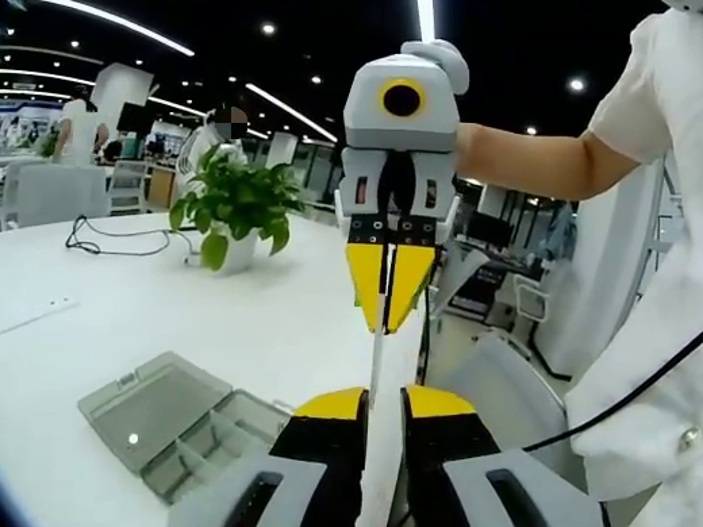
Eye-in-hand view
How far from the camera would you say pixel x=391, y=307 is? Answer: 5.4 in.
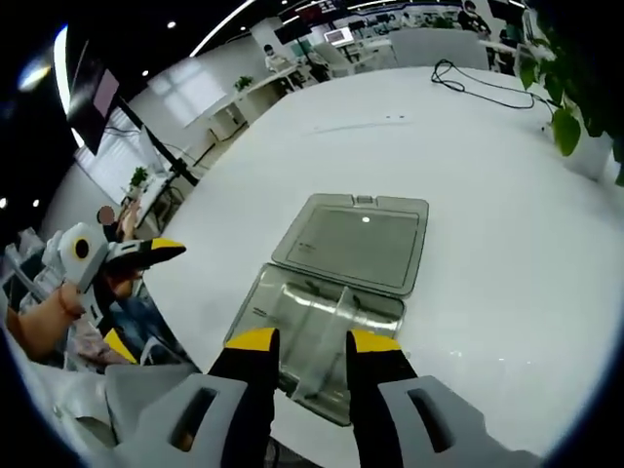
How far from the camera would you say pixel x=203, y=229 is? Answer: 18.0 in.
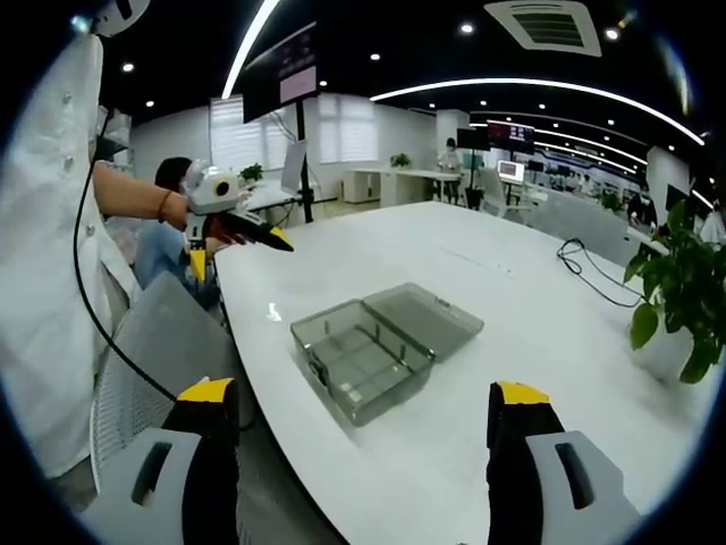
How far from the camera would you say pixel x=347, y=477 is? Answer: 6.7 in.
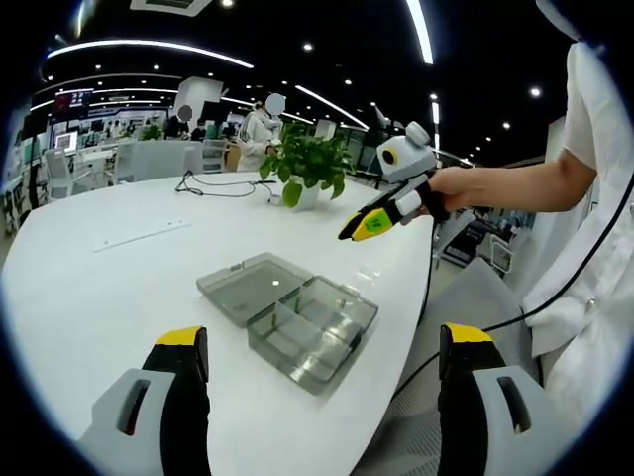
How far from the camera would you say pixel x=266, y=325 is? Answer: 9.9 in.
